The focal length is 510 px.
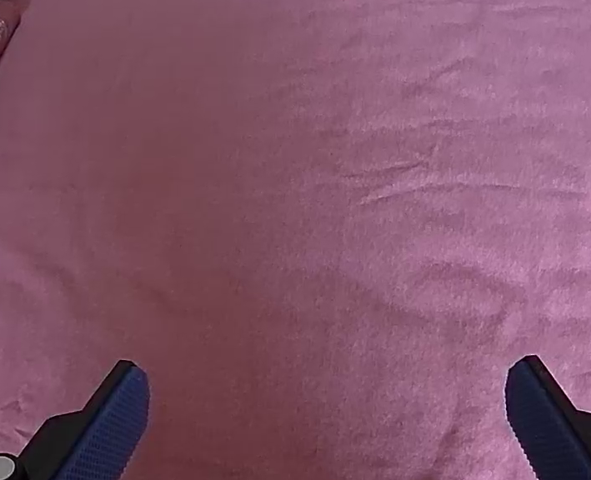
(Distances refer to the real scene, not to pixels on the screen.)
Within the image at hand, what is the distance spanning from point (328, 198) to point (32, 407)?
37.7 centimetres

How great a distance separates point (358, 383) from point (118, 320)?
9.79 inches

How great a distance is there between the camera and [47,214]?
0.588 m

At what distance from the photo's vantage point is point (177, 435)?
0.412 m

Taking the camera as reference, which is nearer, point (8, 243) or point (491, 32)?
point (491, 32)

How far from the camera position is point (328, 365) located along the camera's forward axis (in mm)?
405

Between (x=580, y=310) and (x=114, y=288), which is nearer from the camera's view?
(x=580, y=310)

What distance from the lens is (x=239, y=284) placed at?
465 millimetres

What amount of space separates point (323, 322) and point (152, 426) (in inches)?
7.07

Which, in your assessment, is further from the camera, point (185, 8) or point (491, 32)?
point (185, 8)

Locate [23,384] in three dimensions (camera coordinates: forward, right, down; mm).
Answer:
(486, -297, 158)

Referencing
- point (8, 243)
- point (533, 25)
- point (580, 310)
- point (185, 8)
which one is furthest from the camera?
point (185, 8)

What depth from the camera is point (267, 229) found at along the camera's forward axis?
0.481 m

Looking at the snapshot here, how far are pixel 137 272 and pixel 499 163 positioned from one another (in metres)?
0.369

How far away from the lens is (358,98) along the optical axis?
1.690 ft

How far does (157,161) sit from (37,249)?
18.7 centimetres

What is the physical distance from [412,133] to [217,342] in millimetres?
266

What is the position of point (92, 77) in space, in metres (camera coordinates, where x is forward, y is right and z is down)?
(0.682, -0.301, -0.236)

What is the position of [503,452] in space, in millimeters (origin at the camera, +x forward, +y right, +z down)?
(329, 149, 157)

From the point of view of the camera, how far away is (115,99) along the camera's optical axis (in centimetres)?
64.0

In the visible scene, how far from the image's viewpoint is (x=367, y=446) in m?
0.366

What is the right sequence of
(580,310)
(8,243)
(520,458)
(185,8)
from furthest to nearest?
(185,8) > (8,243) > (580,310) > (520,458)

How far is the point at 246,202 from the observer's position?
50.3cm
